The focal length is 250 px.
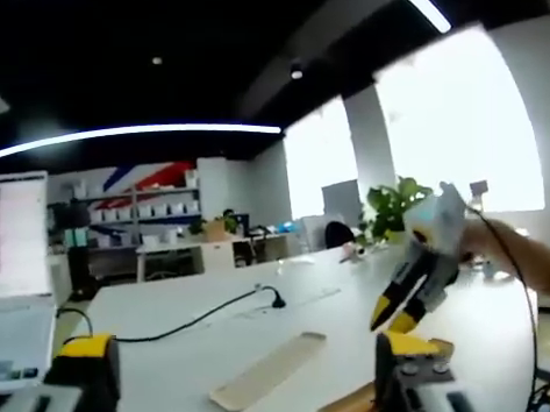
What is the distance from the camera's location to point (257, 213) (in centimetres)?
574.7

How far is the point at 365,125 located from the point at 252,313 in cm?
302.7

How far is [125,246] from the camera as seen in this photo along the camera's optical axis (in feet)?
13.71

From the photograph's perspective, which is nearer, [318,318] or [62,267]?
[318,318]

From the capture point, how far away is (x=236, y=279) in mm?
918

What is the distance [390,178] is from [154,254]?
4.10 m

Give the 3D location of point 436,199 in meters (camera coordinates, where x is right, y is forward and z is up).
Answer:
(0.186, 0.234, 0.012)

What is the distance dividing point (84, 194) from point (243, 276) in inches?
184.35

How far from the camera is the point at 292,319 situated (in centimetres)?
50.1

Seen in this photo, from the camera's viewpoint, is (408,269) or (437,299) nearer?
(437,299)

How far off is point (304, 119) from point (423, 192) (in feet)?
11.55

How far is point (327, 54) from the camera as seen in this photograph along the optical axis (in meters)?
2.42

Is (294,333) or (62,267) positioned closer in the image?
(294,333)

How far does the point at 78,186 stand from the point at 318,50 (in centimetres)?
484.8

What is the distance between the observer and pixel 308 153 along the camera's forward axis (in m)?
4.19

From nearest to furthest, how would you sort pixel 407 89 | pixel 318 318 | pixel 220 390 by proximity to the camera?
1. pixel 220 390
2. pixel 318 318
3. pixel 407 89

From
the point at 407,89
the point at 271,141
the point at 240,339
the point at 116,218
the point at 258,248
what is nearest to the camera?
the point at 240,339

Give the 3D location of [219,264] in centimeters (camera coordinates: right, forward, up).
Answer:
(-68.8, 289.1, -72.4)

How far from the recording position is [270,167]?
524.2cm

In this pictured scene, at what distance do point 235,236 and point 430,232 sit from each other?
3.01 meters

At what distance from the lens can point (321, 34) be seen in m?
2.03

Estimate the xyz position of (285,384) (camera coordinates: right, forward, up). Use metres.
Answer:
(0.021, 0.268, -0.243)

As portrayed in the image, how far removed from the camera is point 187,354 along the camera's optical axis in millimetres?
352
